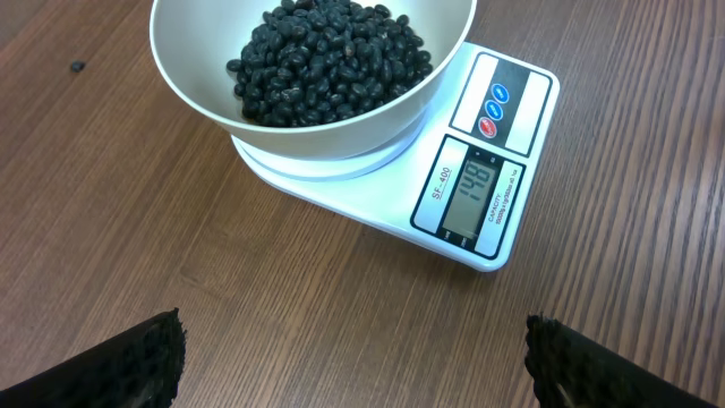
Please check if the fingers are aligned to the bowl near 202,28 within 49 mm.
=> No.
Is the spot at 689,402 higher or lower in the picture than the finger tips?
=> The spot at 689,402 is lower in the picture.
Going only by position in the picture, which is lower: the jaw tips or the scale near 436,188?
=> The jaw tips are lower in the picture.
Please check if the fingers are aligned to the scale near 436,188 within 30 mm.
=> No.
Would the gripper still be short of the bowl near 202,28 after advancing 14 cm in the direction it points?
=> Yes.
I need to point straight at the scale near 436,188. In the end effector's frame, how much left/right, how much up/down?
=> It's 46 mm right and 20 mm down.
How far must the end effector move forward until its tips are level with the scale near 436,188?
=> Around 141 mm to go.
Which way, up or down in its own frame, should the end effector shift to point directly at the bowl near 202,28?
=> Move the gripper up.
